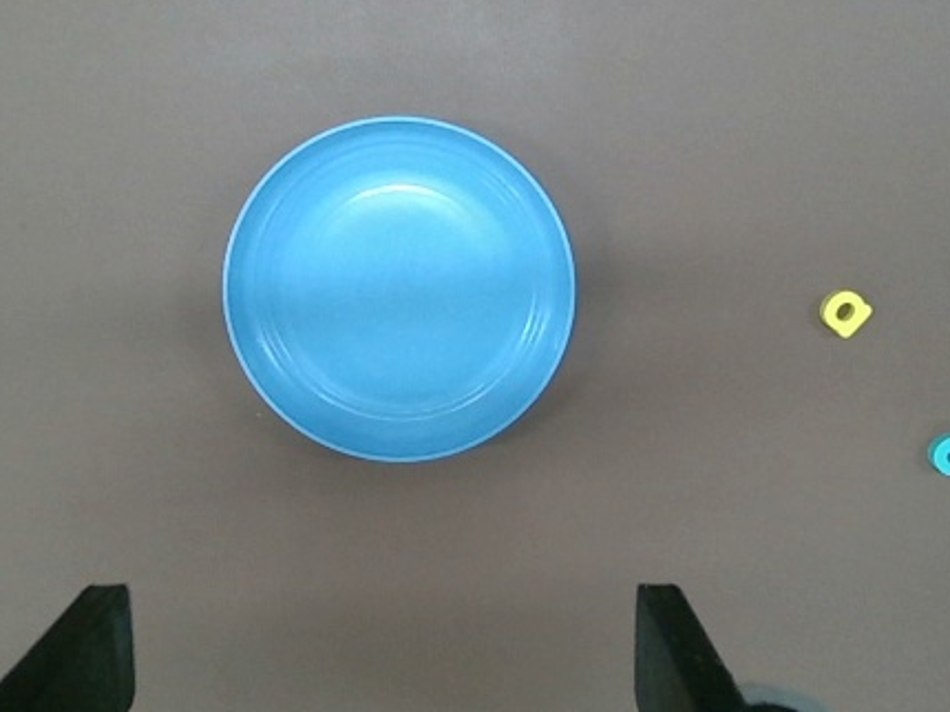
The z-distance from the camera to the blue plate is 19.6 inches.
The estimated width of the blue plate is 7.7 inches.
